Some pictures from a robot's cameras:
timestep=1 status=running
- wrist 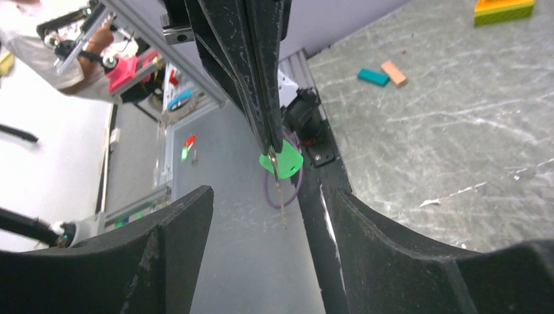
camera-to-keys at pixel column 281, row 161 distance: 17.1 cm.
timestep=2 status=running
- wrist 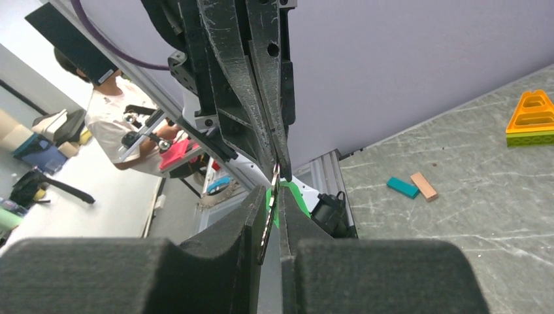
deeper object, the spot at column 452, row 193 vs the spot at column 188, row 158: The spot at column 188, row 158.
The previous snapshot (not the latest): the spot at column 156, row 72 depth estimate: 129.8 cm.
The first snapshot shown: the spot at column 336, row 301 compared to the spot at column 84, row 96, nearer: The spot at column 336, row 301.
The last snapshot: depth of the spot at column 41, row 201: 210.3 cm.
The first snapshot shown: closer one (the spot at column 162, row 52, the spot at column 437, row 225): The spot at column 437, row 225.
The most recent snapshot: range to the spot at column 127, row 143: 93.9 cm.
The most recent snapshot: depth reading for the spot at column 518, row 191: 54.0 cm.
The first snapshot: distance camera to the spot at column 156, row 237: 8.4 cm.
